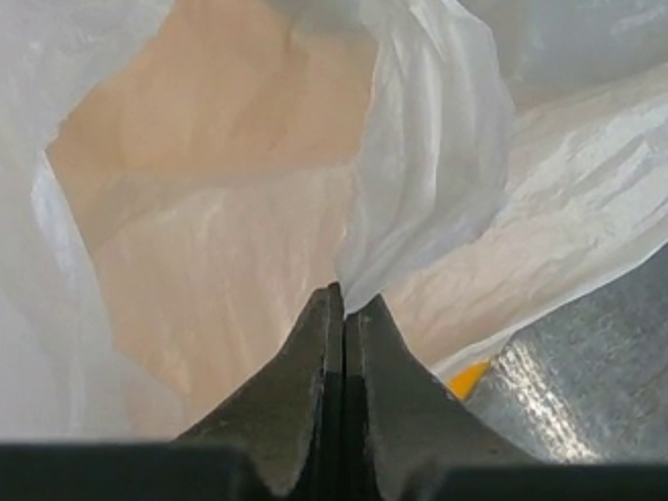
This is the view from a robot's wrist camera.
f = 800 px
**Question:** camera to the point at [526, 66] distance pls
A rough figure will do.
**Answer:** 328 millimeters.

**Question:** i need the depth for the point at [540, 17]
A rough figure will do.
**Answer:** 325 millimeters.

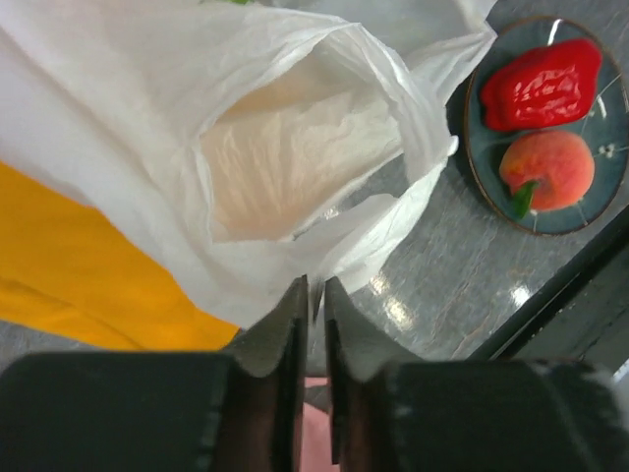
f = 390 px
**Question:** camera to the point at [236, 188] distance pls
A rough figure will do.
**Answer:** 221 millimeters.

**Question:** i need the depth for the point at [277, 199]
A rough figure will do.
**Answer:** 218 millimeters.

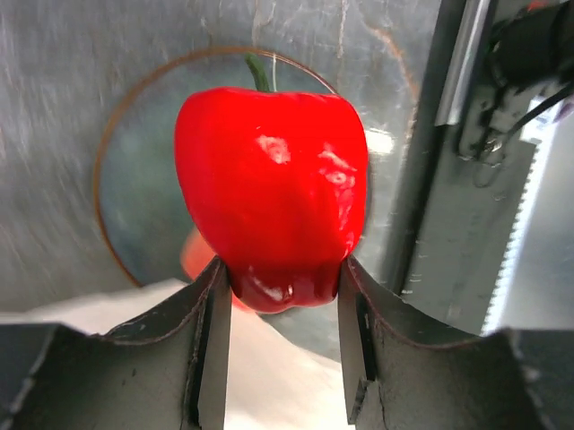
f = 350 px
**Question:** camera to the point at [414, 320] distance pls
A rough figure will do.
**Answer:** 81 millimeters.

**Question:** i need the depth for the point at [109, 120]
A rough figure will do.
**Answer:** 257 millimeters.

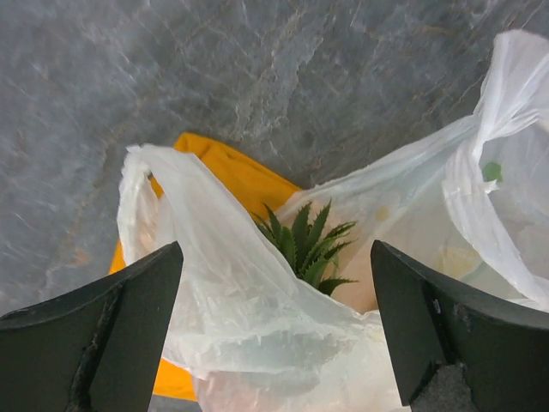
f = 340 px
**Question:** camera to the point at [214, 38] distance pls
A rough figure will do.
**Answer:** 229 millimeters.

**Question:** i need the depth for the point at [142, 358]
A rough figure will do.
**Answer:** 106 millimeters.

